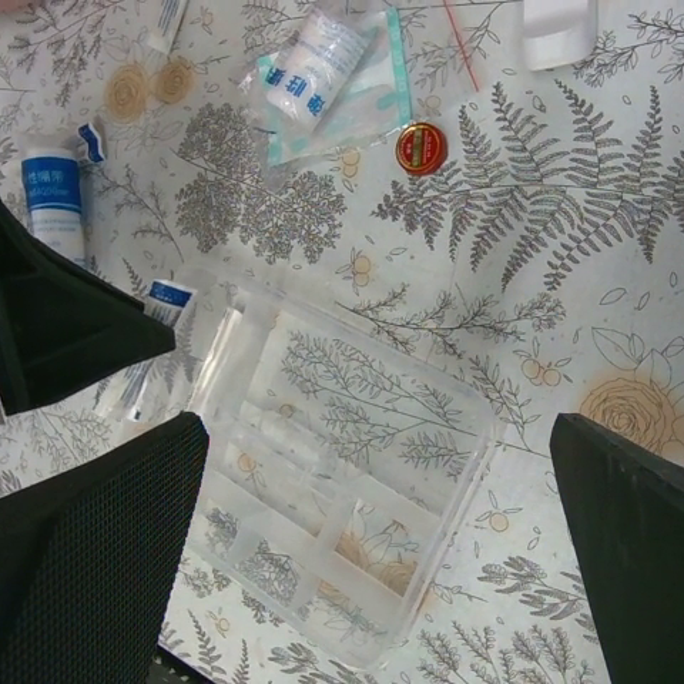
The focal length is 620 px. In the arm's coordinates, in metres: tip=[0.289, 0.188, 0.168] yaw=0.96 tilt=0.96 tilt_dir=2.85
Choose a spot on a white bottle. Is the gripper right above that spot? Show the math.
White bottle: pixel (50, 164)
Where the gripper would land: (526, 391)
Offset right in the image ~ -0.292 m
Offset up in the image ~ 0.143 m
Image right, in the arm's axes = (cos(yaw), sin(yaw)) = (cos(0.96), sin(0.96)) = (0.574, 0.819)
Image up, in the arm's axes = (-sin(yaw), cos(yaw)) = (-0.819, 0.574)
Move = offset right * image right + offset up * image up = -0.292 * (0.574, 0.819) + 0.143 * (-0.819, 0.574) = (-0.285, -0.157) m
Goal = tip + move = (0.289, 0.188) + (-0.285, -0.157) = (0.004, 0.031) m
Distance to move = sqrt((-0.285)**2 + (-0.157)**2) = 0.325 m
Lined up (within 0.02 m)? 0.325 >= 0.02, so no
